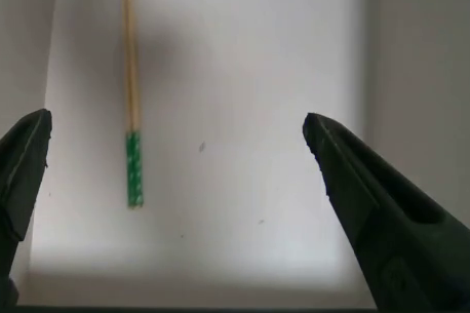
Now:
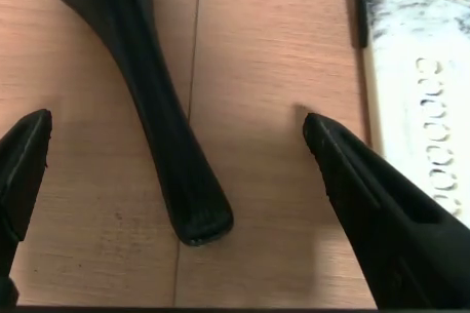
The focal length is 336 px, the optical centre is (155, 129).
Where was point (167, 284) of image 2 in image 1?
out of view
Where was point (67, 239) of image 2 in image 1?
out of view
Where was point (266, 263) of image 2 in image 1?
out of view
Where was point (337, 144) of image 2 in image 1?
on the gripper
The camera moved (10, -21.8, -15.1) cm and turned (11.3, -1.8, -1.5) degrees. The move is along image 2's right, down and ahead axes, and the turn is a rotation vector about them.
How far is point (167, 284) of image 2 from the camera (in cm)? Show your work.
Same point in image 1: out of view, so can't triangulate
Depth by eye ≈ 13.2 cm
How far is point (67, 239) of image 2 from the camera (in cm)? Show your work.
Same point in image 1: out of view, so can't triangulate
Depth by eye ≈ 13.8 cm
